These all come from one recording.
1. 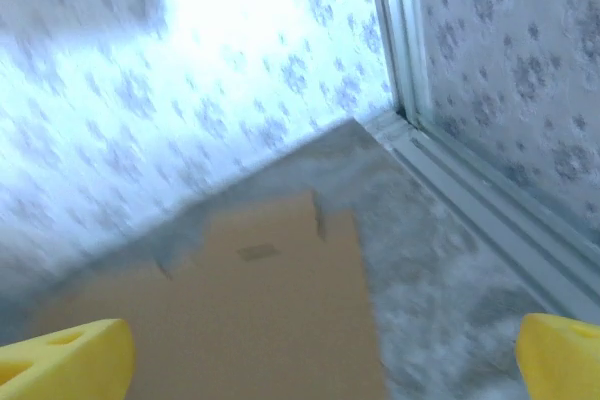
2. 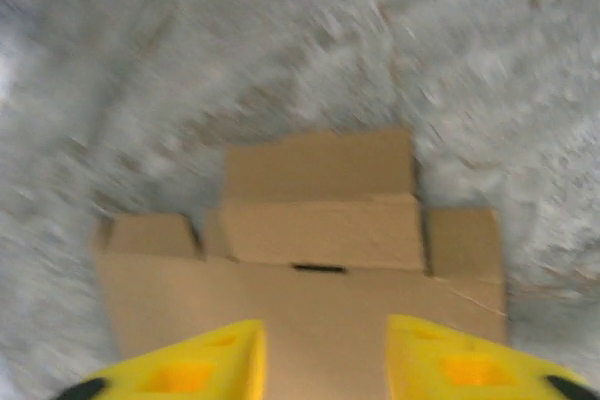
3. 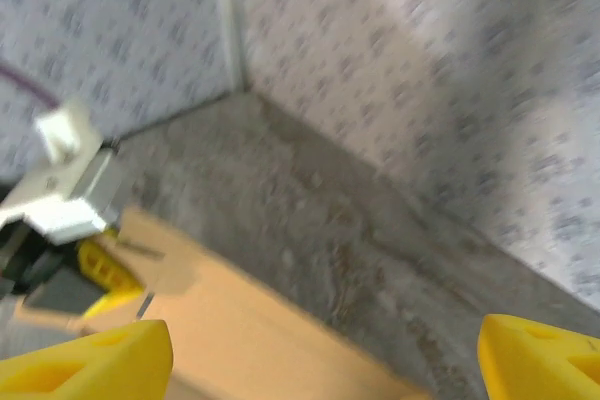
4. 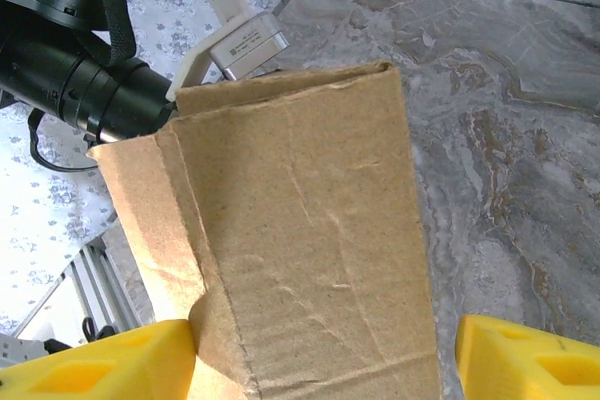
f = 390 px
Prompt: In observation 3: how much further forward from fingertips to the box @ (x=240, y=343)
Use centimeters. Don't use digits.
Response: Fifteen centimetres.

